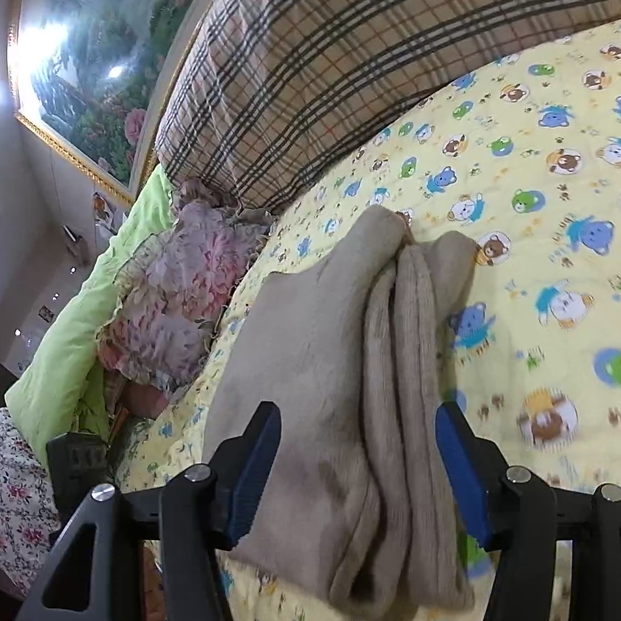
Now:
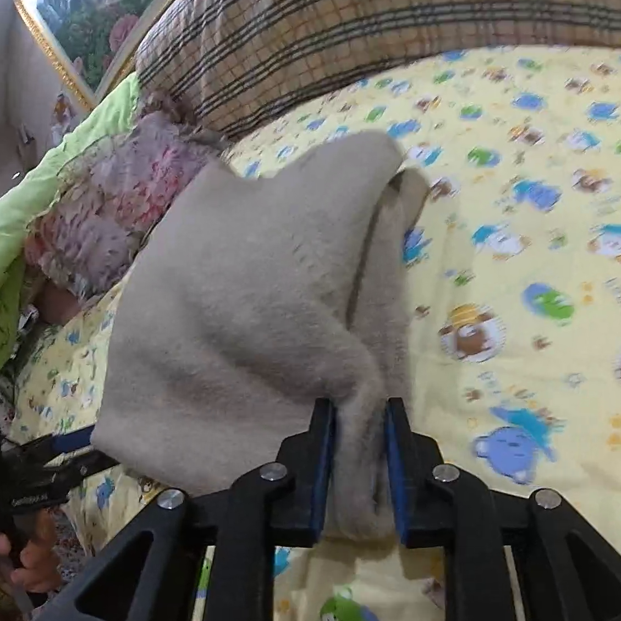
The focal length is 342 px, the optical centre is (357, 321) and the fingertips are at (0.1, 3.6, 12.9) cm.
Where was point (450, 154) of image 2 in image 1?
[494, 204]
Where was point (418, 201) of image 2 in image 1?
[465, 271]
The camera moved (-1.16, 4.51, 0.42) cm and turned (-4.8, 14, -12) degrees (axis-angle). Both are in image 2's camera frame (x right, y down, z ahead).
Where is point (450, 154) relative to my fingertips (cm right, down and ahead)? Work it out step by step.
Same point in image 1: (494, 204)
Lens distortion: too large to triangulate
Depth ≈ 26.0 cm
Right of the camera ≈ 8.0 cm
Down from the camera ≈ -14.3 cm
From the fingertips = (right, down, depth) - fingertips = (8.0, -14.3, 26.0) - (0.1, 3.6, 12.9) = (7.9, -17.9, 13.1) cm
Between the fingers? no
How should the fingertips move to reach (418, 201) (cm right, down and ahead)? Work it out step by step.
Same point in image 1: (465, 271)
Lens distortion: too large to triangulate
Depth ≈ 23.6 cm
Right of the camera ≈ 4.5 cm
Down from the camera ≈ -8.8 cm
From the fingertips = (right, down, depth) - fingertips = (4.5, -8.8, 23.6) - (0.1, 3.6, 12.9) = (4.4, -12.4, 10.7) cm
Between the fingers? no
